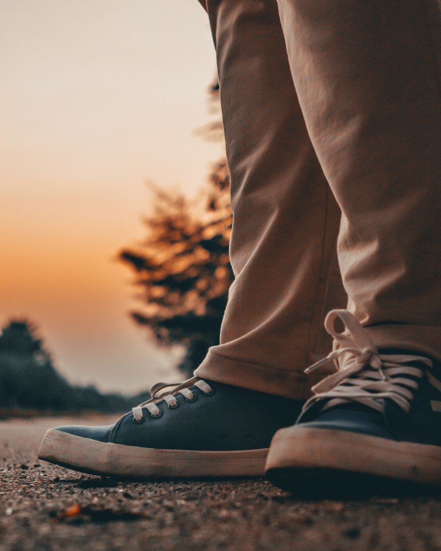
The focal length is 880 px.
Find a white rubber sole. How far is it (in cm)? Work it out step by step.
Position in the image: (147, 458)
Edges: (38, 452), (263, 467)
Apparent size = √((263 - 38)² + (467 - 452)²) = 225 px
Real size ≈ 20.7 cm
Distance from the camera = focal length · real size / apparent size = 880 · 20.7 / 225 = 81.0 cm
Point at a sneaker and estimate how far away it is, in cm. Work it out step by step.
Position in the image: (179, 434)
Edges: (38, 454), (296, 417)
Apparent size = √((296 - 38)² + (454 - 417)²) = 261 px
Real size ≈ 24.2 cm
Distance from the camera = focal length · real size / apparent size = 880 · 24.2 / 261 = 81.6 cm
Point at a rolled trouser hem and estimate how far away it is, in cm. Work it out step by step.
Position in the image: (254, 377)
Edges: (200, 365), (308, 389)
Apparent size = √((308 - 200)² + (389 - 365)²) = 111 px
Real size ≈ 10.4 cm
Distance from the camera = focal length · real size / apparent size = 880 · 10.4 / 111 = 82.5 cm
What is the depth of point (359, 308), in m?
0.720
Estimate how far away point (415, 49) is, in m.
0.720
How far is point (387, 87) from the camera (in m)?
0.712
